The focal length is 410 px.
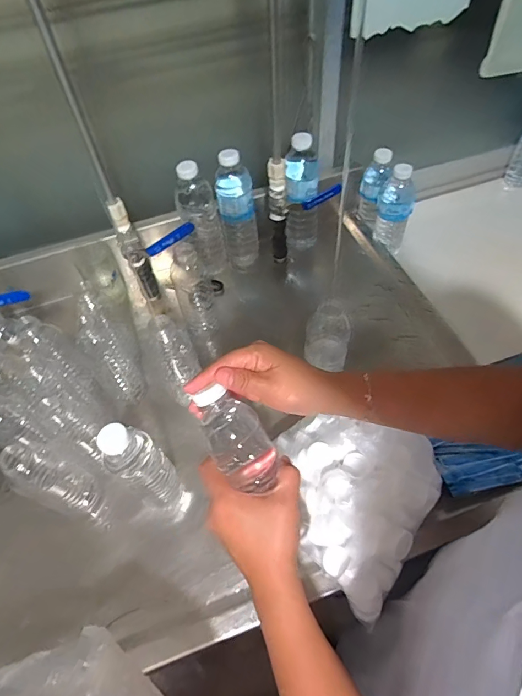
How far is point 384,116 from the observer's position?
0.983 meters

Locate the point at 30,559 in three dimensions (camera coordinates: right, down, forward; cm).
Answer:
(-29.6, 27.1, 53.2)

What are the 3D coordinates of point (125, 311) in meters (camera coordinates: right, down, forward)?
(-0.237, -0.063, 0.727)

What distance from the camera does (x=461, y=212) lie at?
0.908 m

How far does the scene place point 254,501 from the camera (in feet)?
1.201

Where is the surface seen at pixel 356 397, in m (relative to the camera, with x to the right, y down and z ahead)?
(0.092, 0.048, 0.398)

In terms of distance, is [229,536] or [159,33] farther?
[159,33]

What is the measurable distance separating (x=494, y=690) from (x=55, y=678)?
369mm

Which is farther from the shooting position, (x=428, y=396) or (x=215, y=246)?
(x=215, y=246)

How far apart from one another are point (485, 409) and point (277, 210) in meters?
0.441

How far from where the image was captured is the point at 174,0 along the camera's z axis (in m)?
0.737

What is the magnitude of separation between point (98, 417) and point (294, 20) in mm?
794

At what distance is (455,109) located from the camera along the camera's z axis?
955 mm

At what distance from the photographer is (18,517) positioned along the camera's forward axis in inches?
21.21

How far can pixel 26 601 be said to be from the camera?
1.689 ft

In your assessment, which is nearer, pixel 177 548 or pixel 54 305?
pixel 177 548

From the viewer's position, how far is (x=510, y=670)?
8.76 inches

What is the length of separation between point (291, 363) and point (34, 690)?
0.376 meters

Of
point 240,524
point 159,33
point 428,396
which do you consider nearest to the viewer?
point 240,524

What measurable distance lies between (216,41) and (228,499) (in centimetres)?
85.1

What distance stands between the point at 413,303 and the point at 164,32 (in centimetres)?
67.6

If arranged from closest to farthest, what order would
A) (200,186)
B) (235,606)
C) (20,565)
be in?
1. (235,606)
2. (20,565)
3. (200,186)

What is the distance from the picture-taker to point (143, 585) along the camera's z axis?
1.665 ft
